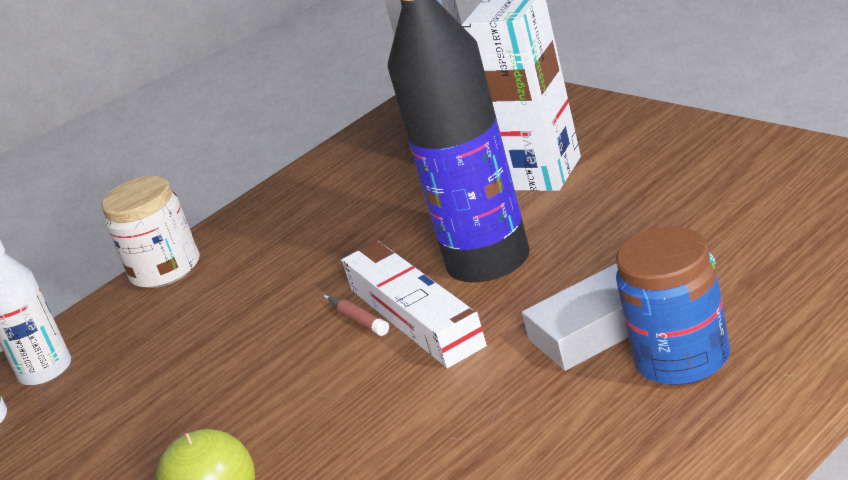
[request] Which is more close to camera, the jar near <672, 305> or the box near <526, 91>?
A: the box
B: the jar
[reply] B
[request] Which is more close to camera, the point at <386, 83> or the marker near <359, 315>?
A: the marker near <359, 315>
B: the point at <386, 83>
[reply] A
[request] Which is more close to camera, the point at <377, 48> or the point at <771, 115>?
A: the point at <377, 48>
B: the point at <771, 115>
[reply] B
[request] Which is more close to camera, the point at <46, 157> or the point at <823, 70>?
A: the point at <46, 157>
B: the point at <823, 70>
[reply] B
[request] Which is more close to camera, the point at <697, 251> or the point at <522, 113>?
A: the point at <697, 251>
B: the point at <522, 113>
[reply] A
[request] From the marker near <359, 315>, how far is the point at <771, 115>?
A: 3.0 ft
B: 1.7 ft
C: 9.6 ft
D: 5.3 ft
[reply] D
